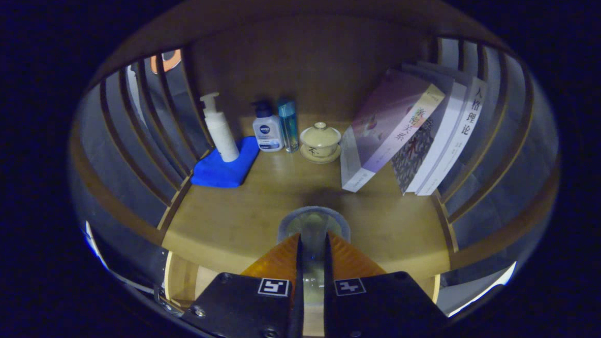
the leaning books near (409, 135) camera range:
0.17m
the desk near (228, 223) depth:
0.25m
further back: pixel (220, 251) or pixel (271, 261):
Pixel (220, 251)
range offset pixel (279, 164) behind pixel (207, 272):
0.17m
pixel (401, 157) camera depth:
0.27m
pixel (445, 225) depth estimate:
0.18m
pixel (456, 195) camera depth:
0.17m
